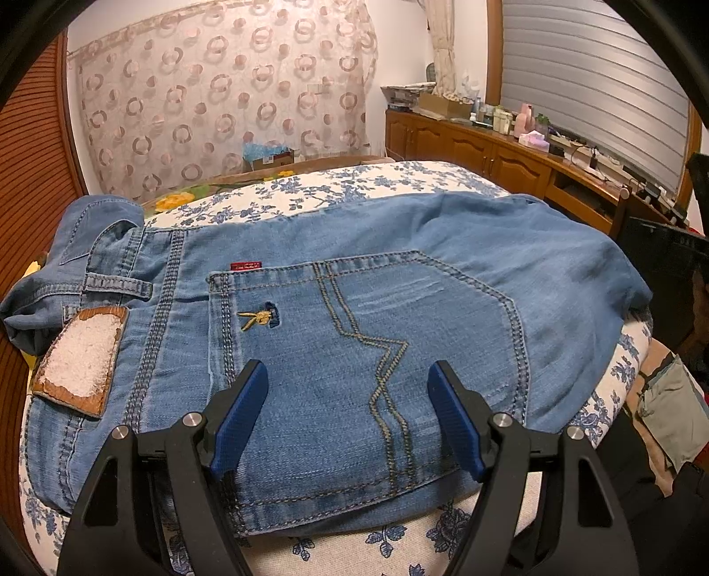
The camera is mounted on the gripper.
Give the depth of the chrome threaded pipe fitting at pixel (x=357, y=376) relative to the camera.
no chrome threaded pipe fitting in this image
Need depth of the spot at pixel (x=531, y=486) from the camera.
9.1 centimetres
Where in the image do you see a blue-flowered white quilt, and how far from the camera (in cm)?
(x=336, y=186), 35.1 centimetres
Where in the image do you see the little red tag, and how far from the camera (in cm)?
(x=246, y=265), 16.2 centimetres
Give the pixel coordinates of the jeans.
(x=399, y=275)
